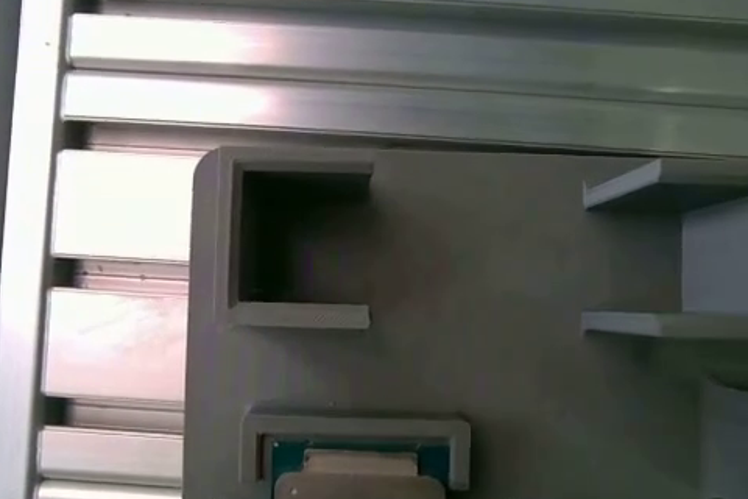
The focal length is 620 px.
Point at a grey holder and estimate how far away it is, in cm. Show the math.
Pixel: (747, 284)
Edge pixels: (697, 337), (699, 161)
Size in pixels = √((699 - 697)² + (337 - 161)²) = 176 px
Physical size ≈ 3.8 cm
Distance from the camera = focal length · physical size / size in pixels = 620 · 3.8 / 176 = 13.4 cm
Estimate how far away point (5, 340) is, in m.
0.178
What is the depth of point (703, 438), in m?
0.167
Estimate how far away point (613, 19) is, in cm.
17.7
